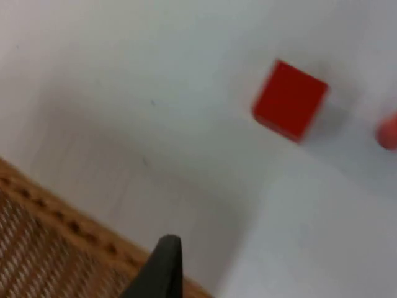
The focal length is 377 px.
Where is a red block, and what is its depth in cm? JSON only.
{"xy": [289, 100], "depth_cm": 31.9}
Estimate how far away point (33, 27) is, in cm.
43.0
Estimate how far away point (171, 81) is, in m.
0.391
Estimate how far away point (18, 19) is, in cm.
43.5
